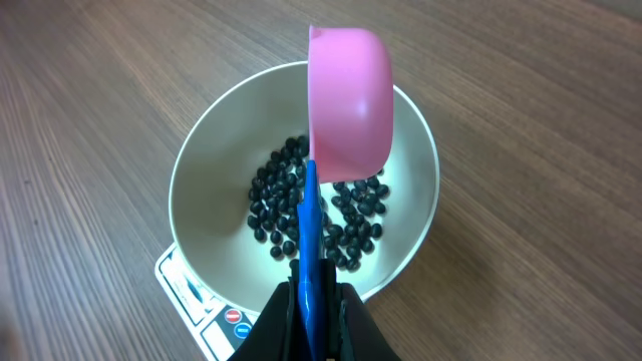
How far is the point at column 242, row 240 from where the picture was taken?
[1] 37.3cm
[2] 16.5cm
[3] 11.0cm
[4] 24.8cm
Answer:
4
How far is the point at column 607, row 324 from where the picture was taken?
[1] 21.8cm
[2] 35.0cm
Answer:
1
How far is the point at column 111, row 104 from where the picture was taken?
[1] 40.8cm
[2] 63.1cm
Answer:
1
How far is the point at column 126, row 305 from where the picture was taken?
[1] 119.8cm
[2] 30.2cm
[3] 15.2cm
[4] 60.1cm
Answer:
2
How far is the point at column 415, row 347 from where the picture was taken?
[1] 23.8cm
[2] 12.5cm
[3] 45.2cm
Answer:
1
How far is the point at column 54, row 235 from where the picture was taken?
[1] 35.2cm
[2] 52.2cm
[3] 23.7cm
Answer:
1
